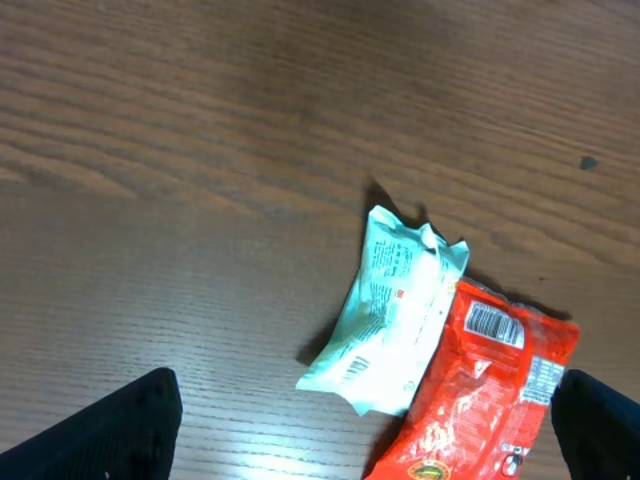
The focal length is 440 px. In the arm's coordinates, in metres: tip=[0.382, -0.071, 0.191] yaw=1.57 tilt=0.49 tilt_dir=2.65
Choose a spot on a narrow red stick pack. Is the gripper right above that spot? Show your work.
Narrow red stick pack: at (464, 440)
Where the gripper would land: (288, 283)
Error right in the picture: about 0.114 m
Error up in the picture: about -0.105 m
Picture right, in the arm's axes = (cos(yaw), sin(yaw)) = (cos(1.57), sin(1.57)) = (0.001, 1.000)
Picture up, in the arm's axes = (-sin(yaw), cos(yaw)) = (-1.000, 0.001)
Move = error right * picture right + error up * picture up = 0.114 * (0.001, 1.000) + (-0.105) * (-1.000, 0.001) = (0.105, 0.114) m
New position = tip + move = (0.382, -0.071) + (0.105, 0.114) = (0.487, 0.043) m
Distance to move = sqrt(0.105^2 + 0.114^2) = 0.155 m
Lined up (within 0.02 m)? 0.155 >= 0.02, so no
